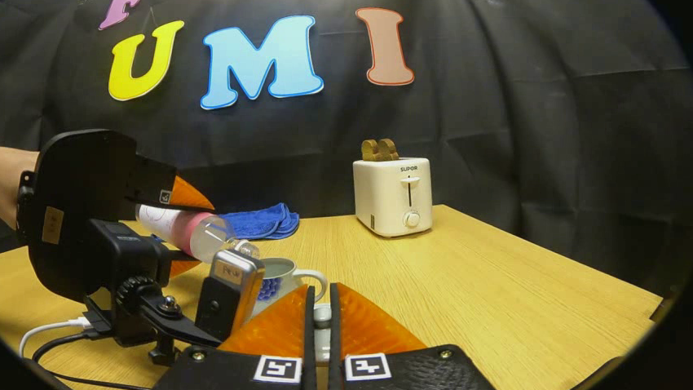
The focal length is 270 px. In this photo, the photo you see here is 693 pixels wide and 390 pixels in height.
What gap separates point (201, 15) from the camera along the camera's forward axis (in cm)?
59.9

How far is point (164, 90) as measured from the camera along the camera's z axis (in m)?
0.616

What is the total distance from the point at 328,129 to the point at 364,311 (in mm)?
642

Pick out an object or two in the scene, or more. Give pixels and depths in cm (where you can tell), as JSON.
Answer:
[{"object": "wooden desk", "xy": [497, 298], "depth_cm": 23.3}, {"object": "blue cloth", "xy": [261, 223], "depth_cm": 57.1}, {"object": "white toaster", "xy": [391, 197], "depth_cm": 48.8}, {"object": "white cable", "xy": [46, 327]}]

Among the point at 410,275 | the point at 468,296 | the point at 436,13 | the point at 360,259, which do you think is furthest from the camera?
the point at 436,13

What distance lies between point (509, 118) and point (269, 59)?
2.410ft

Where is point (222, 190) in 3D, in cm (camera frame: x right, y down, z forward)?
(-35.5, -1.0, 69.1)

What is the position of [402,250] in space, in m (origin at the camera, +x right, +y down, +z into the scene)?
(0.097, 0.110, 0.434)

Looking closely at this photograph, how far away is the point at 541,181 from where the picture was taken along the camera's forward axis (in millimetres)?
561

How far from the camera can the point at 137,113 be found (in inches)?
23.70

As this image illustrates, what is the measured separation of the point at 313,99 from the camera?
0.677 metres

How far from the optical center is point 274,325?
3.82 inches

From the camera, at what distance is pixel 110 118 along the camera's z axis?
563 millimetres

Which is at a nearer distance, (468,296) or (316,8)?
(468,296)

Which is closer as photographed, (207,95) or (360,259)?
(360,259)

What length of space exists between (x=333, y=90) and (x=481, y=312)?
681 millimetres

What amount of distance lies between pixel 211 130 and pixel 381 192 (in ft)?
1.721

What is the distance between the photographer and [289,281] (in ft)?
0.785
